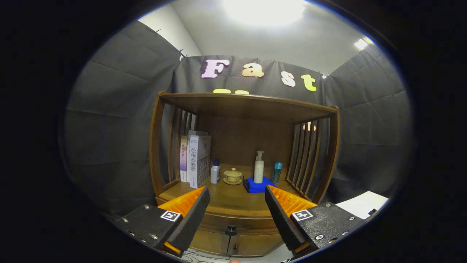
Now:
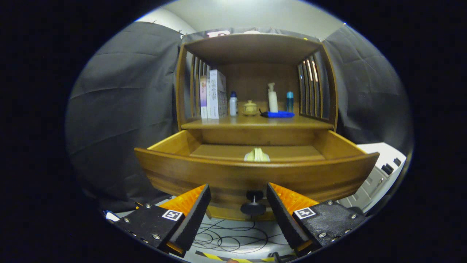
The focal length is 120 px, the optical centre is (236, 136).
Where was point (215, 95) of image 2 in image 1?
[194, 166]
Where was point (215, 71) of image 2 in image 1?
[196, 138]
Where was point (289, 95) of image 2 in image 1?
[278, 166]
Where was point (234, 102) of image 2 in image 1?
[215, 171]
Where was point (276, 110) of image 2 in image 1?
[260, 180]
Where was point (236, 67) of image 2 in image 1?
[225, 121]
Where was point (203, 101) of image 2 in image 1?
[183, 166]
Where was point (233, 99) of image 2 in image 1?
[215, 168]
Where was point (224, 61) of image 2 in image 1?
[211, 113]
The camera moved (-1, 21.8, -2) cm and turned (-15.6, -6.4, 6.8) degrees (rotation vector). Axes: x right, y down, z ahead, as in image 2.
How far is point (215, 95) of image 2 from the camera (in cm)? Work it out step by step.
Match in image 1: (194, 166)
Lens distortion: too large to triangulate
Depth by eye ≈ 46.4 cm
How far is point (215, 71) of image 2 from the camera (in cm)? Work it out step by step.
Match in image 1: (196, 138)
Lens distortion: too large to triangulate
Depth by eye ≈ 43.3 cm
